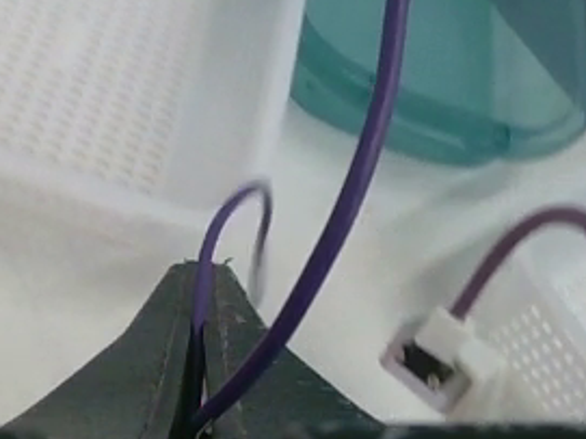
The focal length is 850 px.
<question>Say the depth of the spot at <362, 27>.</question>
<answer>The spot at <362, 27> has a depth from the camera of 0.715 m.</answer>
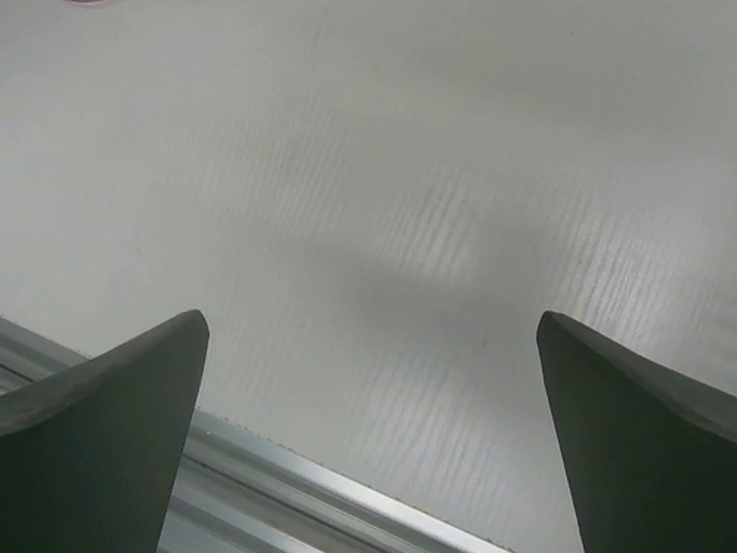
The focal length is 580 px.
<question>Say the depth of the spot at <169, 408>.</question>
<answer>The spot at <169, 408> has a depth from the camera of 0.128 m.</answer>
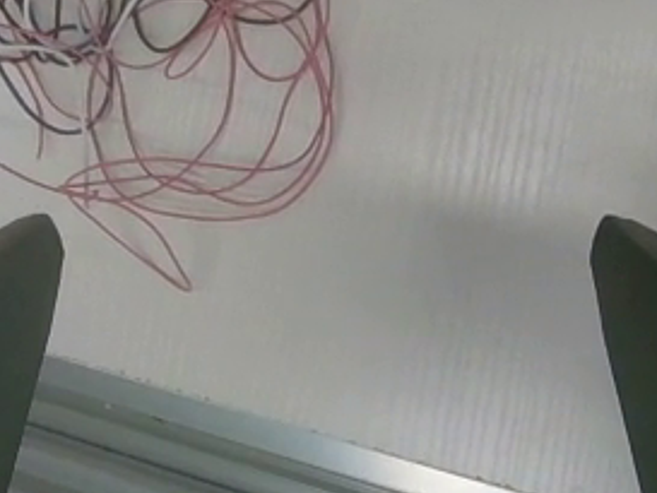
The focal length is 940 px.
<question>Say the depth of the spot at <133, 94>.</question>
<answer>The spot at <133, 94> has a depth from the camera of 0.377 m.</answer>
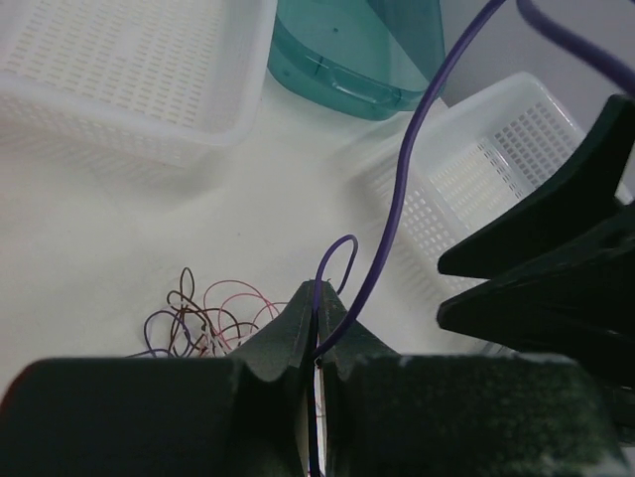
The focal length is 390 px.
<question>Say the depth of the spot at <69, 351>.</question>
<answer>The spot at <69, 351> has a depth from the camera of 0.305 m.</answer>
